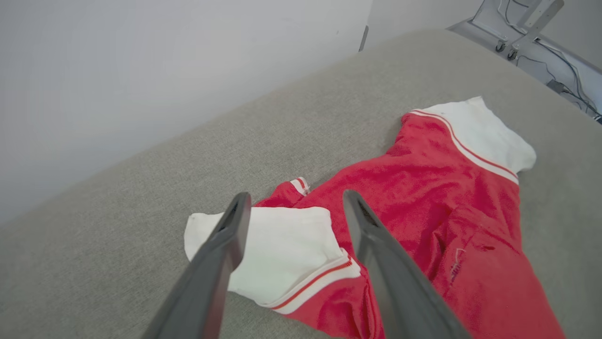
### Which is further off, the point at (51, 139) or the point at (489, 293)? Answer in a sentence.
It's the point at (51, 139).

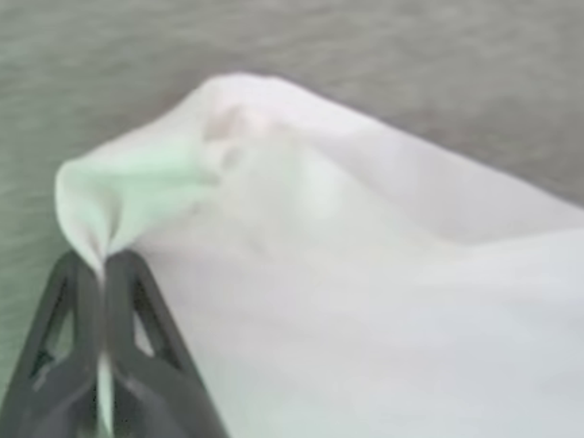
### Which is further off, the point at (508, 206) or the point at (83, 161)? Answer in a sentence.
It's the point at (508, 206).

